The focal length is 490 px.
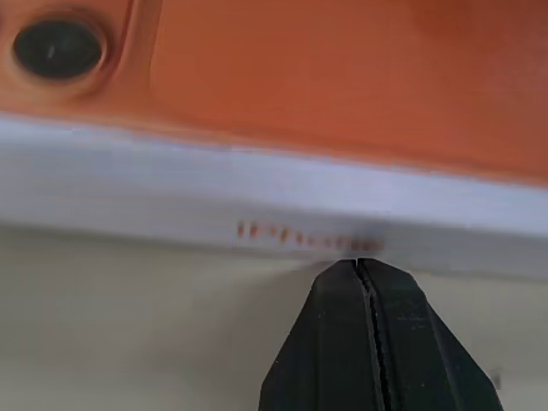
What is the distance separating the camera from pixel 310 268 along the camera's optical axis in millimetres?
93

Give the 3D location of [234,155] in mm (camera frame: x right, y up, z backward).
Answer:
(-6, 8, -77)

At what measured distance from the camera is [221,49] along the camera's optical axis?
8.4cm

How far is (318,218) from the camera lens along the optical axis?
79 mm

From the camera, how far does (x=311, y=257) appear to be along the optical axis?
92 mm

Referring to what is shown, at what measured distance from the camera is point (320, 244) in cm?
8.7

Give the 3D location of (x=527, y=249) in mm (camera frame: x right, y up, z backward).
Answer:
(45, -8, -82)

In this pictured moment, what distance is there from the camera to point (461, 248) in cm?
8.5

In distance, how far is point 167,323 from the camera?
93 mm

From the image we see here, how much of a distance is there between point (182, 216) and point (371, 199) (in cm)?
3.1

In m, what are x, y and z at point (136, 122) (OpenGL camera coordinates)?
(-0.021, 0.013, -0.078)

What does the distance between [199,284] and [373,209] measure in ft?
0.12

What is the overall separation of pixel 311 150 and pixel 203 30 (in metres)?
0.03

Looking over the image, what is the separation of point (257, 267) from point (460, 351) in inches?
1.63

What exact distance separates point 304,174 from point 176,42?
0.03 m

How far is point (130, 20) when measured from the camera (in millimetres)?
85

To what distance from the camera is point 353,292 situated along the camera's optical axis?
0.239 feet
